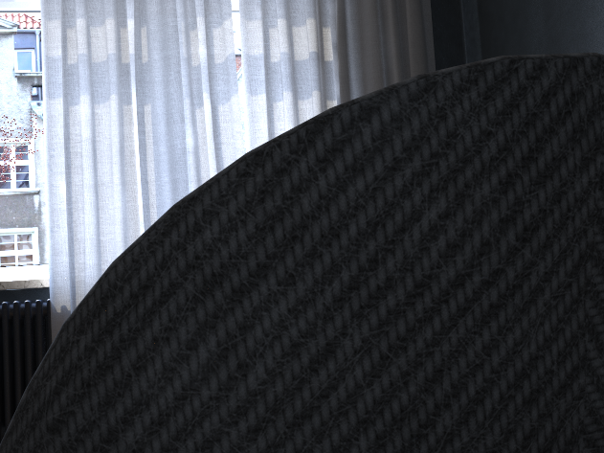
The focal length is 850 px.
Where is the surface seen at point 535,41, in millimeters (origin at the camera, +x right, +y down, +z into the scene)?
(991, -784, 3568)

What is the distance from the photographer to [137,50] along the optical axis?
379 centimetres

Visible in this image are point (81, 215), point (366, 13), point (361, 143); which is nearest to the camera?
point (361, 143)

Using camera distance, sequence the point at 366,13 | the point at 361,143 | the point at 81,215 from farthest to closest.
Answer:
the point at 366,13, the point at 81,215, the point at 361,143

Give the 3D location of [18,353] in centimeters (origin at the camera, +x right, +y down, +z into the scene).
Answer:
(-121, 54, 365)

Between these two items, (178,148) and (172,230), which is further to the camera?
(178,148)

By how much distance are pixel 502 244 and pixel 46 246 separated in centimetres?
393

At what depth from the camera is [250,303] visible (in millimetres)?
356

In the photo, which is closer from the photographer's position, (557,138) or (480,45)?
(557,138)

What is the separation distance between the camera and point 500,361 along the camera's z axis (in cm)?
37

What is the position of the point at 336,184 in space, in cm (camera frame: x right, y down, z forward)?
(1, -2, 35)

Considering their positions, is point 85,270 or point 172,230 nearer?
point 172,230

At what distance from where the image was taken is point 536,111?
0.36m

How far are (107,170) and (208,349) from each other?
3.48 metres

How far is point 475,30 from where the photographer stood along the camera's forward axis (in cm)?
419

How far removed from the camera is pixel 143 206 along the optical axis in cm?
374

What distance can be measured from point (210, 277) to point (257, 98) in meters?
3.61

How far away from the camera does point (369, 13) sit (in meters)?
4.01

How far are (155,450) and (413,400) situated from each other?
11cm

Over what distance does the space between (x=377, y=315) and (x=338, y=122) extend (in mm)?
83

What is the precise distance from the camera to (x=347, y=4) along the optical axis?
4029 millimetres

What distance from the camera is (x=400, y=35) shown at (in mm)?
4096

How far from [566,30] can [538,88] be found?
3174 mm
